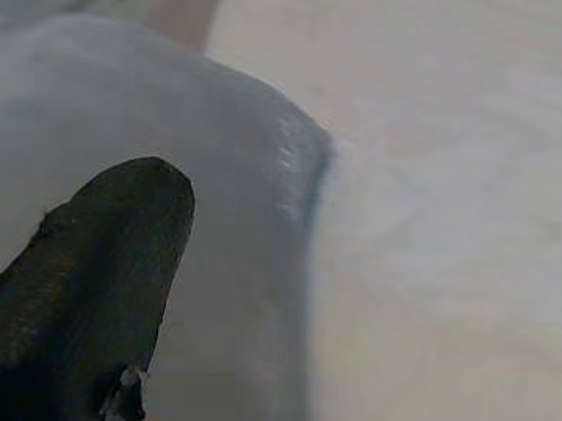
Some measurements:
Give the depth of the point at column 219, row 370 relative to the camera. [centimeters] 25.0
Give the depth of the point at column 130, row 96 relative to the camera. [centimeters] 32.5
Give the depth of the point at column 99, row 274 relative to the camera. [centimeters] 7.3
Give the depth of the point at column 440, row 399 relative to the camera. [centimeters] 33.5
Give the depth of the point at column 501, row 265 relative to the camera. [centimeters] 39.7
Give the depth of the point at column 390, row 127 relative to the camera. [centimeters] 53.4
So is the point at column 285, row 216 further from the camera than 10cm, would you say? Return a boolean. true
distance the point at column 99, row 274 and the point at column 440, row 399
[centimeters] 29.6
